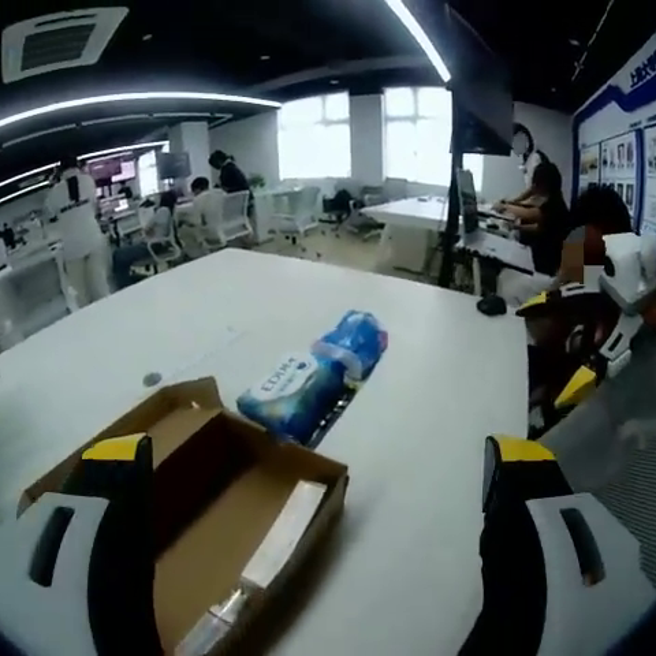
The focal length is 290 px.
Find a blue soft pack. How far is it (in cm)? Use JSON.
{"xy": [298, 392], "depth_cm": 35.4}
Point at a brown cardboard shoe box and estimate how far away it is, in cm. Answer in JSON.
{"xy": [226, 479], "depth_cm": 30.2}
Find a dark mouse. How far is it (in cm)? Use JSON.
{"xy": [494, 306], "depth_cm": 63.6}
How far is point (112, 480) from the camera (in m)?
0.057
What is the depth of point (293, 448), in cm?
26.2
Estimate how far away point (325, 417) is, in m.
0.392
